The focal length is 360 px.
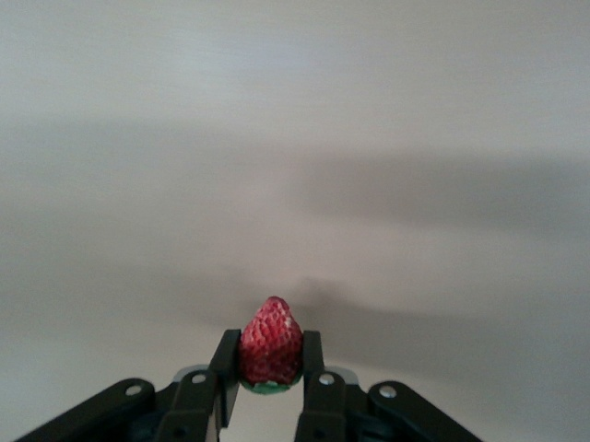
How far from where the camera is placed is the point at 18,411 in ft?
0.852

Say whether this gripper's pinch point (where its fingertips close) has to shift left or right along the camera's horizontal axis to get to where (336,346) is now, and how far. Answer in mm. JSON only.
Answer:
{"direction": "right", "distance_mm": 32}

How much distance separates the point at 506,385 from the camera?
0.187 metres

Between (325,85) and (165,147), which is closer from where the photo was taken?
(325,85)

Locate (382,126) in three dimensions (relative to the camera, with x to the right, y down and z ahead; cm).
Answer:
(3.9, -4.4, 16.3)

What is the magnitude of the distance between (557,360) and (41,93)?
11.88 inches

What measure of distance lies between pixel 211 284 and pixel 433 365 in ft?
0.426

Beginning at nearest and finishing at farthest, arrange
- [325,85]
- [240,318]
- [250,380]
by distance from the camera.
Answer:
[250,380] → [325,85] → [240,318]

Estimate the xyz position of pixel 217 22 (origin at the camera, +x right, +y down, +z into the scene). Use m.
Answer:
(-0.037, -0.092, 0.163)

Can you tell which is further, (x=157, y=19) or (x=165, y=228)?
(x=165, y=228)

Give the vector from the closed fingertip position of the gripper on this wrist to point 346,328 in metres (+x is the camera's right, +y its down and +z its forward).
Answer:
(0.038, -0.002, 0.031)

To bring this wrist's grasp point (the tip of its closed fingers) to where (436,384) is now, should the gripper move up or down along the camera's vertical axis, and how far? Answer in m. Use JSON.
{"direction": "down", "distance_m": 0.029}

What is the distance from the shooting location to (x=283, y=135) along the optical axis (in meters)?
0.172

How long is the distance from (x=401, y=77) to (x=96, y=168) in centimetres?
16.4

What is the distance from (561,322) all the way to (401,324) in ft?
0.250

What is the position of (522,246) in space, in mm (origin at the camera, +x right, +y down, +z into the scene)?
(106, 11, 167)

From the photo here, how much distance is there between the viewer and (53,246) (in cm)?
21.4

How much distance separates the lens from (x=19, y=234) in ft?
0.709

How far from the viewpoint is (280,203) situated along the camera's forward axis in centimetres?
18.2

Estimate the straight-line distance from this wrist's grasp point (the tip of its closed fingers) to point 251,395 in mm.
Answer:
75

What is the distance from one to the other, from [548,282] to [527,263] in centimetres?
1.4

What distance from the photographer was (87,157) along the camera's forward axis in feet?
0.636

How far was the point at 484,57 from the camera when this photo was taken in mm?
148

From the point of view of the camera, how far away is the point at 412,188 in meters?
0.168

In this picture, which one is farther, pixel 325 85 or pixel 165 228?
pixel 165 228

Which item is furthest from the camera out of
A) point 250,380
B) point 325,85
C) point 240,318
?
point 240,318

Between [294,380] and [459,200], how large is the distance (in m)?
0.109
